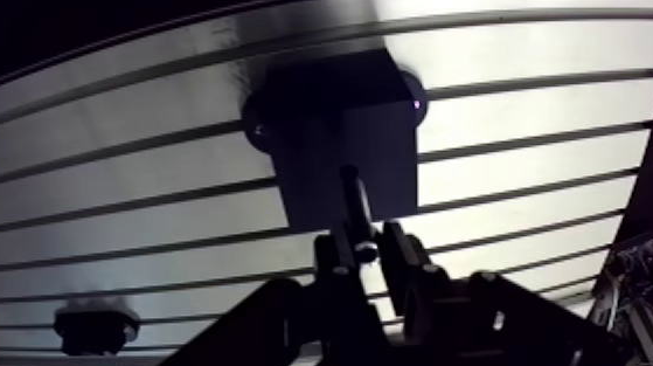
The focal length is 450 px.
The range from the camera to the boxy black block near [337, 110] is 21 cm.
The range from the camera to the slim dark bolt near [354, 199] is 20 cm.
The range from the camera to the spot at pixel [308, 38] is 26 cm.
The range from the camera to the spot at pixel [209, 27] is 25 cm.
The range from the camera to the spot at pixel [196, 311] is 41 cm.
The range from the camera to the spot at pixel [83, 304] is 40 cm.
